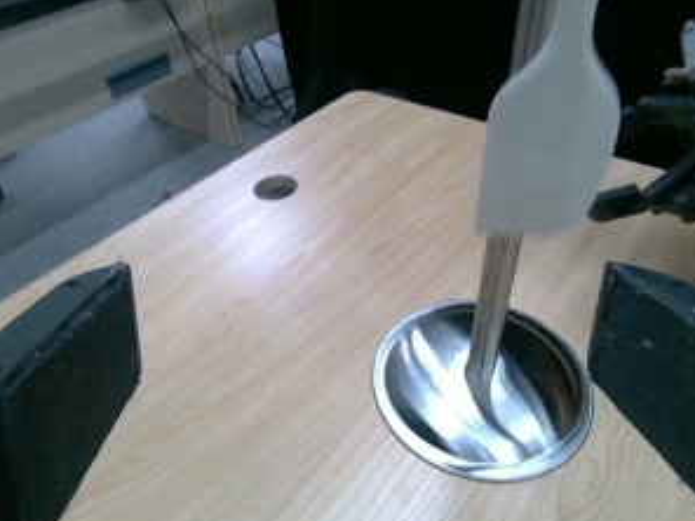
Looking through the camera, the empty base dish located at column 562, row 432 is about 336 millimeters away.
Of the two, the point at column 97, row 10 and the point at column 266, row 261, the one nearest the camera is the point at column 266, row 261.
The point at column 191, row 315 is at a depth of 428 millimeters.
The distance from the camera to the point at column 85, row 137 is 1925 millimeters.
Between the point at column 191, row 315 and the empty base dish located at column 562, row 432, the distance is 293 millimeters.
